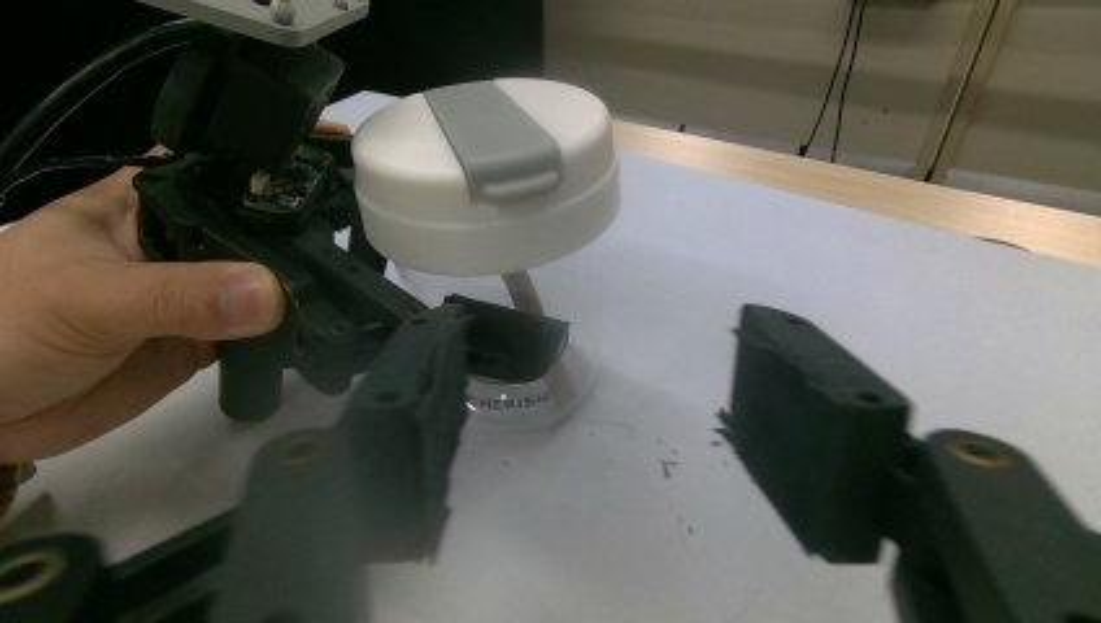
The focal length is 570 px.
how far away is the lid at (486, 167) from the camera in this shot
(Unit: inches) about 5.5 inches
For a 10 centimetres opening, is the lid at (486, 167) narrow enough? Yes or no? yes
